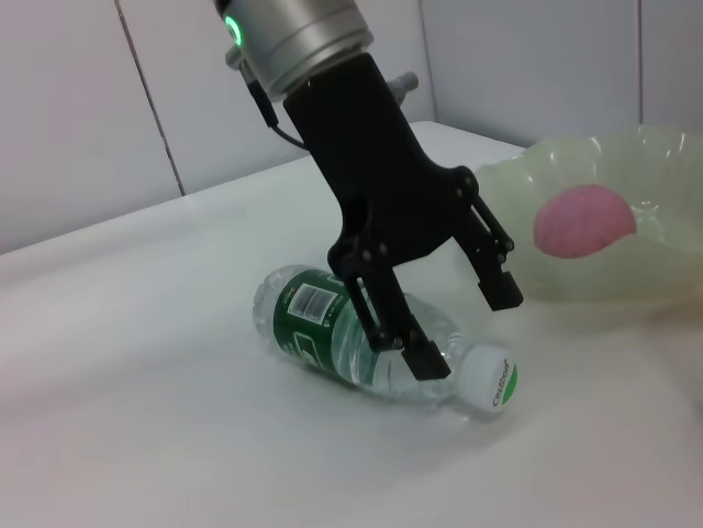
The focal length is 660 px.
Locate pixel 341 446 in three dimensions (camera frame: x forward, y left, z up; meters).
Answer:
(0.363, 0.010, -0.098)

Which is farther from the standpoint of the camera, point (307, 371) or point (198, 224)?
point (198, 224)

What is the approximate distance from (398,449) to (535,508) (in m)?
0.08

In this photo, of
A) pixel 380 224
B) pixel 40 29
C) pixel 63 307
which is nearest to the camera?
pixel 380 224

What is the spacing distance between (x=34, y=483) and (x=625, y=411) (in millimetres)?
330

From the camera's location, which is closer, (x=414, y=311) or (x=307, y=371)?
(x=414, y=311)

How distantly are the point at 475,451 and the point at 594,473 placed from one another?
58 mm

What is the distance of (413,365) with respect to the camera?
1.031 feet

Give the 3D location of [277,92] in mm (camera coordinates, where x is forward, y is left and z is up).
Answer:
(292, 36, 75)

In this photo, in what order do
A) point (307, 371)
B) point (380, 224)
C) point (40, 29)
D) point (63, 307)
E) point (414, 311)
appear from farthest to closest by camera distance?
point (40, 29), point (63, 307), point (307, 371), point (414, 311), point (380, 224)

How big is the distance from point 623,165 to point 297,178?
38.9 cm

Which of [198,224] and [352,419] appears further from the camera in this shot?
[198,224]

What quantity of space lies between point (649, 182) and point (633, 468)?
291mm

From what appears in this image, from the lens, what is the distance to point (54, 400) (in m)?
0.46

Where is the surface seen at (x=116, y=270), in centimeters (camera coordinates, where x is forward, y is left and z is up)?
(65.4, 23.6, -0.5)

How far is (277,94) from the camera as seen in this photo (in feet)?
0.96

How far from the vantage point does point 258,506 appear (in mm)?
336

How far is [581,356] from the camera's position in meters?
0.39

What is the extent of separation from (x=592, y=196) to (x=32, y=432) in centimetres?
39.5

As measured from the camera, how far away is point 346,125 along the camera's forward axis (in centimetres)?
28.5

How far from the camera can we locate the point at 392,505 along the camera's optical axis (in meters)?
0.32

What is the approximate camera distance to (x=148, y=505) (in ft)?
1.16

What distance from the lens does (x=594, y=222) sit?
0.43 meters
